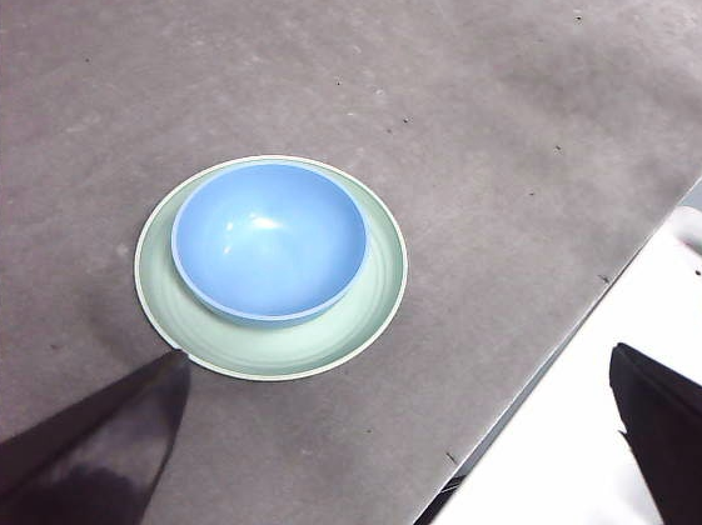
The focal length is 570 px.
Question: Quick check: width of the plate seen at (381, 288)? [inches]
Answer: Somewhere near 7.9 in.

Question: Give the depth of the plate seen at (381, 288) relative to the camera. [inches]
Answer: Roughly 17.7 in.

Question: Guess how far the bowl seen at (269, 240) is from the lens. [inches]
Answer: Approximately 18.4 in.

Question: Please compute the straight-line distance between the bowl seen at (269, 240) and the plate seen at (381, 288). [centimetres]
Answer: About 10.1 cm.

